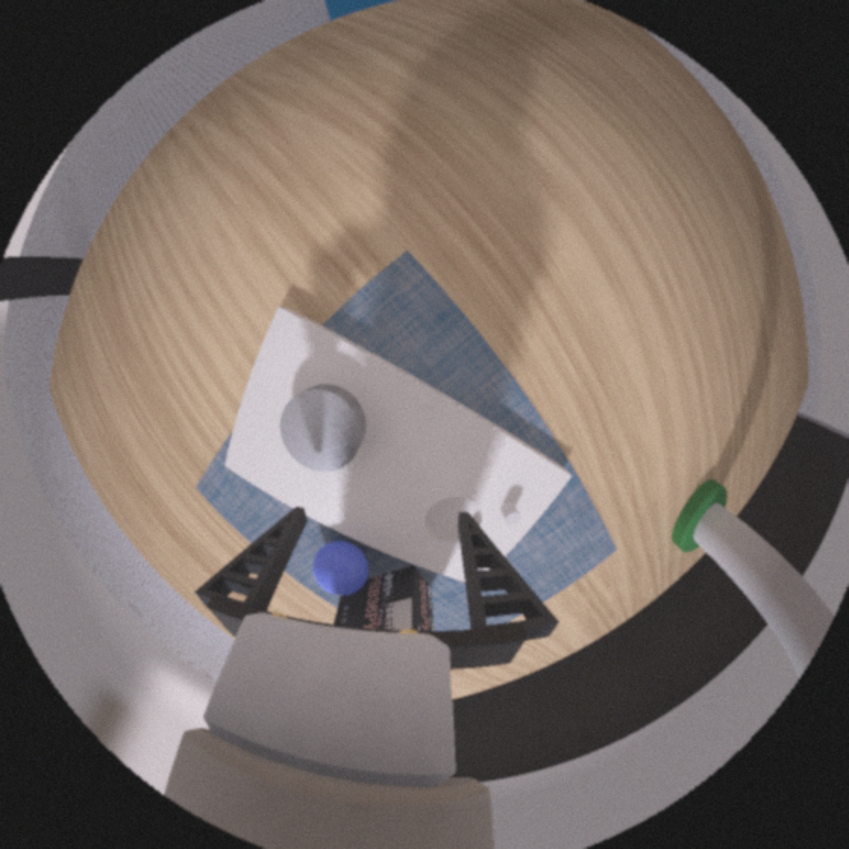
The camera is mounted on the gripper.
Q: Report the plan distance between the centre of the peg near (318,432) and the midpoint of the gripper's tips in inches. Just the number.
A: 1.8
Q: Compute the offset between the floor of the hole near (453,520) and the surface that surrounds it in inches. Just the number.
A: 0.4
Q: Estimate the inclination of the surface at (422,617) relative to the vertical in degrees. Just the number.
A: 0
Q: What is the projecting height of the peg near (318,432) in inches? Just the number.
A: 0.6
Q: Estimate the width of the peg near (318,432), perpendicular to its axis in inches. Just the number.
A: 1.8
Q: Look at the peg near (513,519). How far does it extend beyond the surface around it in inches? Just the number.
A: 0.5
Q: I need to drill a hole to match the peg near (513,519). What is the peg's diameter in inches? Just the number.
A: 0.4
